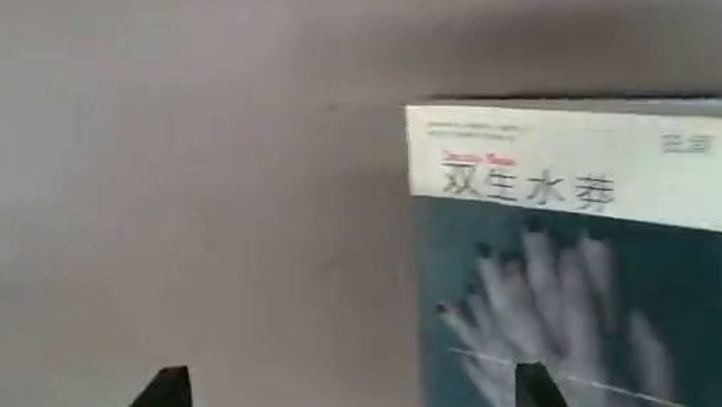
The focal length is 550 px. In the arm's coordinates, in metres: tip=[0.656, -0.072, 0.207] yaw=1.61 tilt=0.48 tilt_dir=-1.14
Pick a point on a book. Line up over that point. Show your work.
Book: pixel (593, 229)
Spot straight below the gripper: (497, 203)
Gap right in the image ≈ 0.048 m
Gap up in the image ≈ -0.006 m
Image right, in the arm's axes = (cos(yaw), sin(yaw)) = (cos(1.61), sin(1.61)) = (-0.039, 0.999)
Image up, in the arm's axes = (-sin(yaw), cos(yaw)) = (-0.999, -0.039)
Move = gap right × image right + gap up × image up = 0.048 × (-0.039, 0.999) + (-0.006) × (-0.999, -0.039) = (0.004, 0.048) m
New position = tip + move = (0.656, -0.072) + (0.004, 0.048) = (0.660, -0.024) m
Length of the move = √(0.004² + 0.048²) = 0.048 m
Lined up already (within 0.02 m)? 0.048 ≥ 0.02, so no
